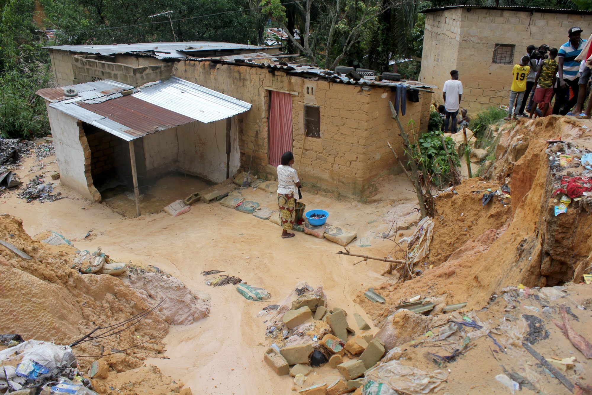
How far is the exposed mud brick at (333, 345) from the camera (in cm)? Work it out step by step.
Edges: (323, 337), (344, 352)
Physical size ≈ 26.6 cm
Size in the image = √((344 − 323)² + (352 − 337)²) = 26 px
Focal length ≈ 440 px
Distance from the camera = focal length × physical size ÷ size in the image = 440 × 26.6 ÷ 26 = 450.2 cm
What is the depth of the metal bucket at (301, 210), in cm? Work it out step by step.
Edges: (301, 202), (296, 222)
Physical size ≈ 38.0 cm
Size in the image = √((301 − 296)² + (222 − 202)²) = 21 px
Distance from the camera = focal length × physical size ÷ size in the image = 440 × 38.0 ÷ 21 = 796.2 cm
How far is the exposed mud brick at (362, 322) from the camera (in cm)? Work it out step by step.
Edges: (353, 313), (367, 330)
Physical size ≈ 23.6 cm
Size in the image = √((367 − 353)² + (330 − 313)²) = 22 px
Distance from the camera = focal length × physical size ÷ size in the image = 440 × 23.6 ÷ 22 = 472.0 cm
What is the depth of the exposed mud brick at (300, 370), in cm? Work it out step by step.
Edges: (289, 371), (312, 368)
Physical size ≈ 22.5 cm
Size in the image = √((312 − 289)² + (371 − 368)²) = 23 px
Distance from the camera = focal length × physical size ÷ size in the image = 440 × 22.5 ÷ 23 = 430.4 cm
